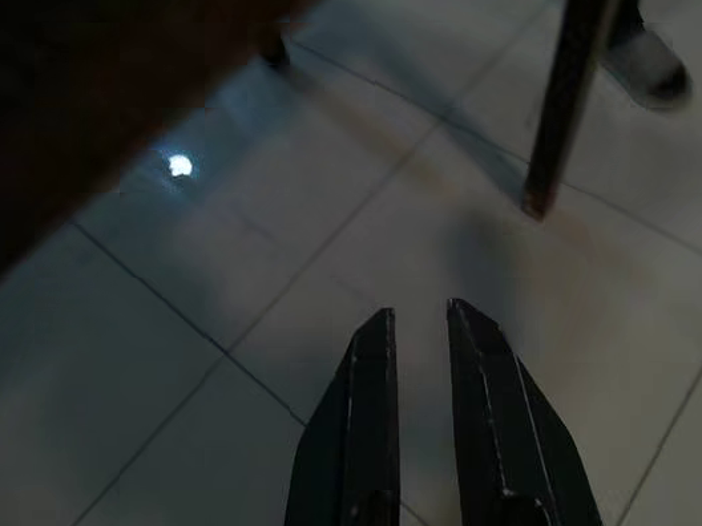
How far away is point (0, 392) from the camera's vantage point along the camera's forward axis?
0.892 metres

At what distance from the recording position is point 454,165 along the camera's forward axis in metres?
0.911

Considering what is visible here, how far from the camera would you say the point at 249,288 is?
0.885 metres

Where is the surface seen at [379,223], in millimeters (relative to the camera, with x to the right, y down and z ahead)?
(47, -63, 892)

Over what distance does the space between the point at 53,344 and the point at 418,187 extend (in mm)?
638

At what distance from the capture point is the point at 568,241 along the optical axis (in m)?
0.825

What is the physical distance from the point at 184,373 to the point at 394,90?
605 millimetres

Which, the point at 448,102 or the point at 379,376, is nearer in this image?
the point at 379,376

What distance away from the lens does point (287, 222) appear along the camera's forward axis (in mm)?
923

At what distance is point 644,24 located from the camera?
35.26 inches

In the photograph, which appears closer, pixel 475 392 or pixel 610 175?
pixel 475 392

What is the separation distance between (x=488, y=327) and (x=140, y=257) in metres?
0.923

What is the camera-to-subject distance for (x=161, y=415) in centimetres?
83.3

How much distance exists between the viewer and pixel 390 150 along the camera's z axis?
37.27 inches

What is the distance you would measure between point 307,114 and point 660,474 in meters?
0.787

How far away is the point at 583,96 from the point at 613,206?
0.277m

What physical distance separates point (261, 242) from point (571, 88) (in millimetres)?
527

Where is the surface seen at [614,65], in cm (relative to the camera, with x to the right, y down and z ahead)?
(45.4, -33.9, 91.9)

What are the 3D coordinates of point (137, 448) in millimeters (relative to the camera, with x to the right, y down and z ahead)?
(-309, 270, 819)

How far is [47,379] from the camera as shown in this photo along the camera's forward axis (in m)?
0.890

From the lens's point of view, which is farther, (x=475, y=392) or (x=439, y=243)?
(x=439, y=243)
